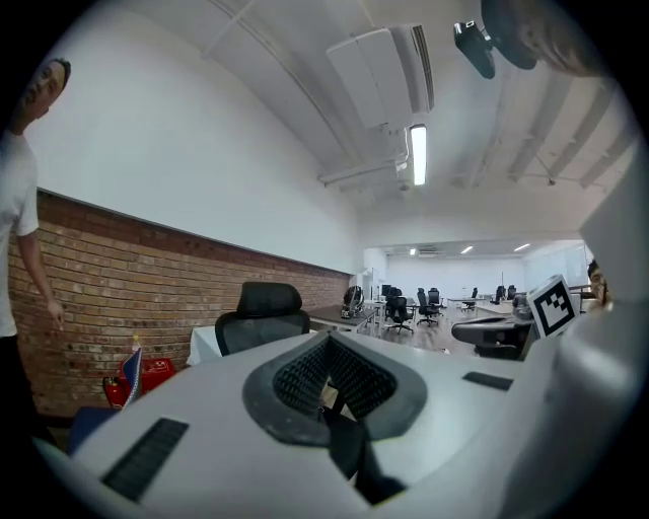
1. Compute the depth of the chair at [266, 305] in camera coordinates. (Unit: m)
Around 0.67 m
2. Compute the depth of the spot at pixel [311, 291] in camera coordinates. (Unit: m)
Around 2.12 m
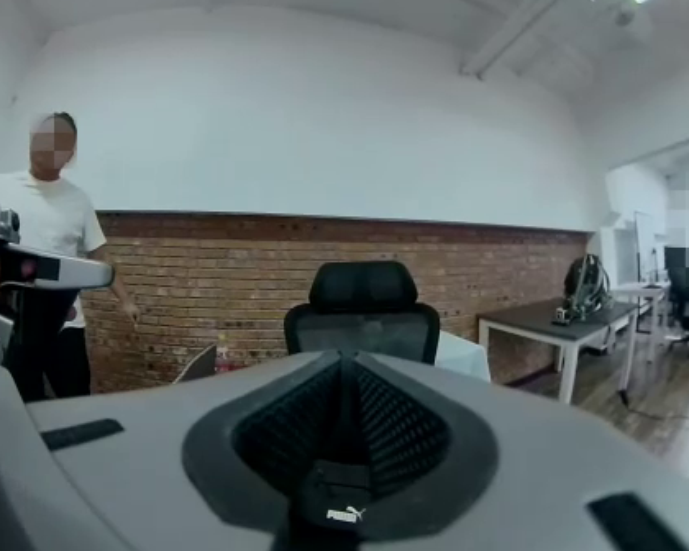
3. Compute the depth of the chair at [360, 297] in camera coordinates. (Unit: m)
Around 0.80 m
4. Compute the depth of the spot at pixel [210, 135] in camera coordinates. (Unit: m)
Around 1.12 m
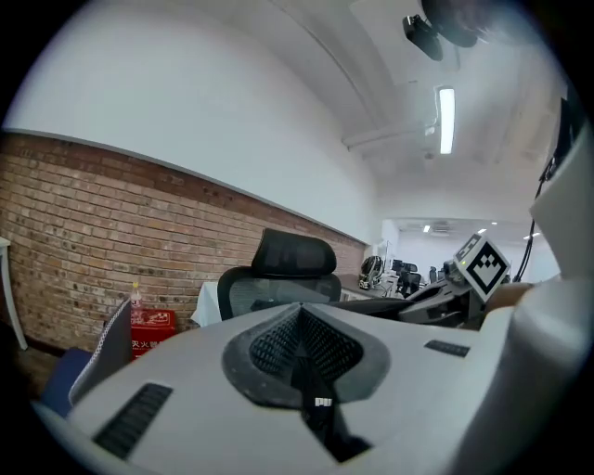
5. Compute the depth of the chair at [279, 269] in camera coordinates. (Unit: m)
Around 0.45 m
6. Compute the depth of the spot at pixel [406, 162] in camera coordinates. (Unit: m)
Around 2.22 m
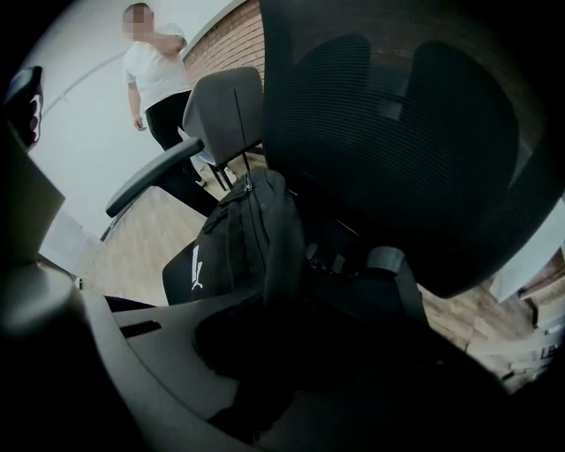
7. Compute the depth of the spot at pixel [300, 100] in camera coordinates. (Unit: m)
Around 0.15 m
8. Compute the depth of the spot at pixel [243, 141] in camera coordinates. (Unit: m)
Around 0.61 m
